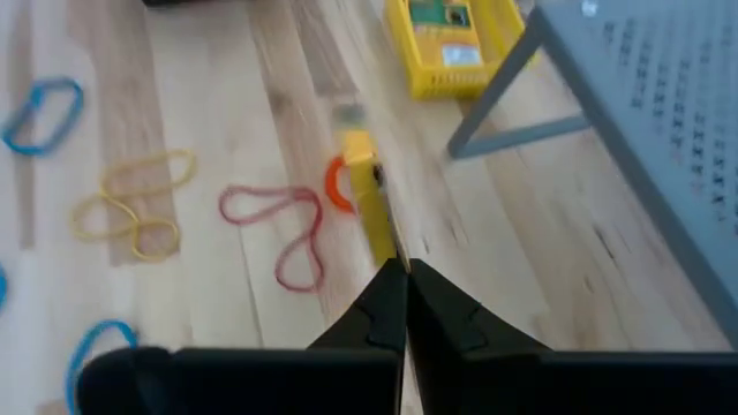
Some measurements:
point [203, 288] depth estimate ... 263 mm
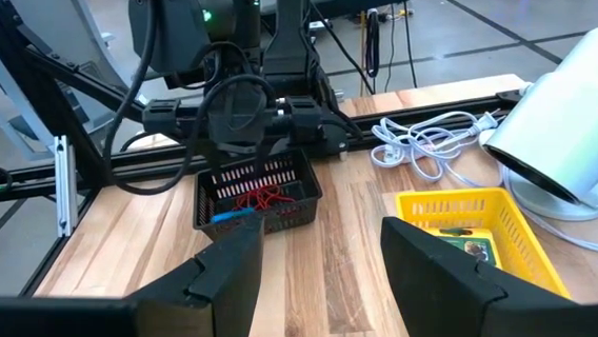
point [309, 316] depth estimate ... 342 mm
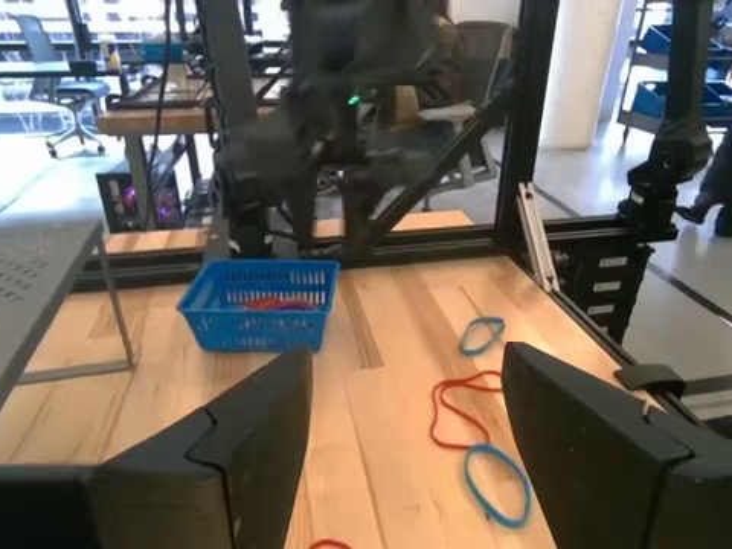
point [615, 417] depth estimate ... 70 mm
